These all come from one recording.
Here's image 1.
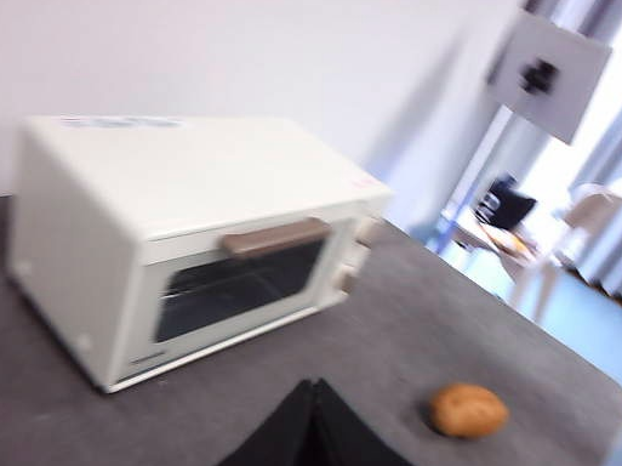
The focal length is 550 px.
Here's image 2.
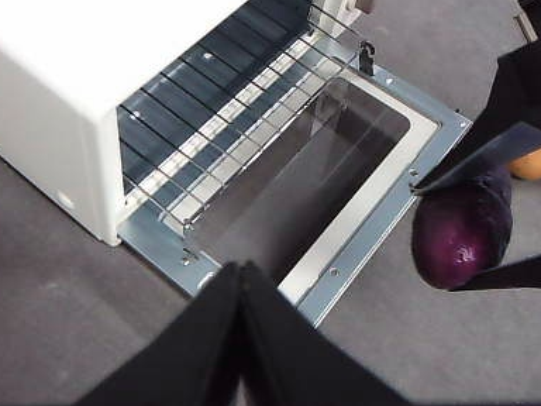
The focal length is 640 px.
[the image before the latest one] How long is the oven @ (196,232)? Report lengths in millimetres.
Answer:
412 mm.
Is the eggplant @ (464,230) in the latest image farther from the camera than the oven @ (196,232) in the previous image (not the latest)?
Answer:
No.
